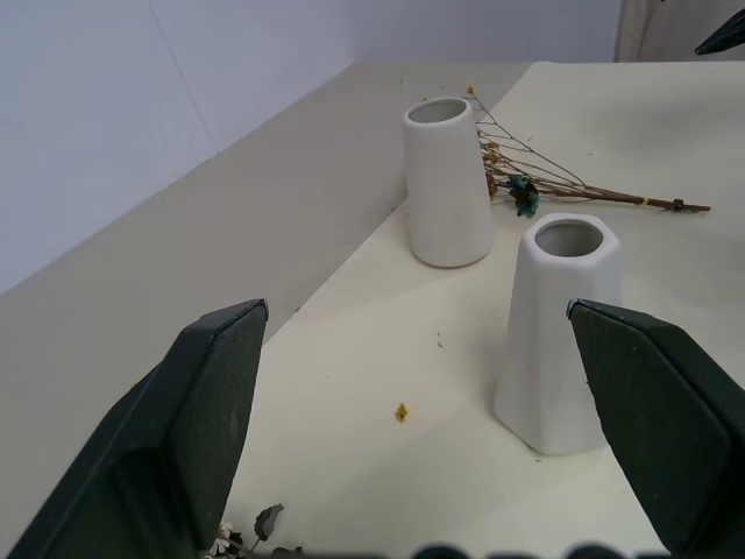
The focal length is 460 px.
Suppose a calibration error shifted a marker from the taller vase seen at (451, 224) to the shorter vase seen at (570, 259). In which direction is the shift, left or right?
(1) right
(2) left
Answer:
1
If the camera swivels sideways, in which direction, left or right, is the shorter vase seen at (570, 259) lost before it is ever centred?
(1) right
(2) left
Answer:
2
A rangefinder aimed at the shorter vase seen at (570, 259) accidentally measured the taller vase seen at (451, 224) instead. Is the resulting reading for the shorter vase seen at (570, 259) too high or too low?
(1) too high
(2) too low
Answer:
1
